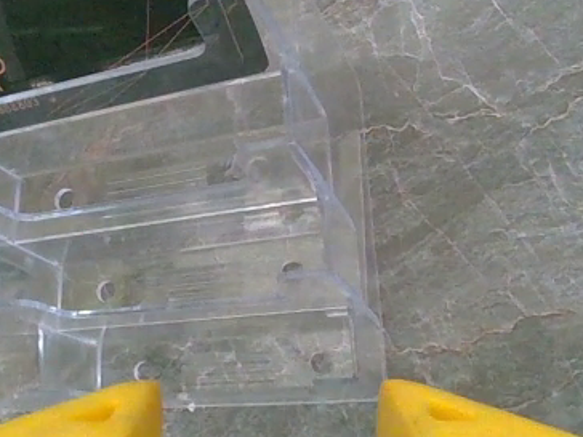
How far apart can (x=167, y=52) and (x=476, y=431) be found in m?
0.10

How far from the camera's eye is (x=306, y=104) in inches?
8.37

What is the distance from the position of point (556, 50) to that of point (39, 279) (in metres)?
0.19

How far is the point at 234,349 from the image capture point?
8.02 inches

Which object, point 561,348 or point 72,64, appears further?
point 561,348

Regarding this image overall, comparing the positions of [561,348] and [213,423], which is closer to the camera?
[561,348]

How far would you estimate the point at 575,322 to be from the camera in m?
0.17

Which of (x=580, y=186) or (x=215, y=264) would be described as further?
(x=215, y=264)

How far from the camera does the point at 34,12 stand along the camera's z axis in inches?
5.50

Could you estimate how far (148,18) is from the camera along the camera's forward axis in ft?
0.44

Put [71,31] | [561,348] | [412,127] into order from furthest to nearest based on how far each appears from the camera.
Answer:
1. [412,127]
2. [561,348]
3. [71,31]

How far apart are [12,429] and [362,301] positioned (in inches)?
5.15

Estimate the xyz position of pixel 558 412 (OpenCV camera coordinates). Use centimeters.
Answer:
(7.0, 5.1, 17.1)

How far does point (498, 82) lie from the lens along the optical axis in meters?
0.19

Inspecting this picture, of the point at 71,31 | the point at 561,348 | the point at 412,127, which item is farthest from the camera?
the point at 412,127

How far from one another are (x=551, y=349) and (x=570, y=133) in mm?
62

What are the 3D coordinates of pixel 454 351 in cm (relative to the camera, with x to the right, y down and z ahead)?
(4.6, 3.8, 18.2)

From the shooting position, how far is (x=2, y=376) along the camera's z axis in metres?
0.23

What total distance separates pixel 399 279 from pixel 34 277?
134 millimetres

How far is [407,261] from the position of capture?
0.19m

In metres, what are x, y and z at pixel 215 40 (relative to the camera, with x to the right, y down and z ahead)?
(-0.017, -0.040, 0.137)

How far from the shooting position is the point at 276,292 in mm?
203

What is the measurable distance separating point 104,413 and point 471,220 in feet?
0.44
